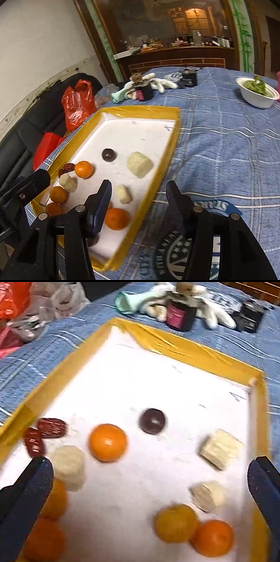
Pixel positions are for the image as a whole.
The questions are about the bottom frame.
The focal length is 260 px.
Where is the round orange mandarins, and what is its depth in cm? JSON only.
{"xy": [108, 442], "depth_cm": 21.9}
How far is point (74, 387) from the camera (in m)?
0.29
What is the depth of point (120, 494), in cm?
21.2
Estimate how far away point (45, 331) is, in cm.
38.0
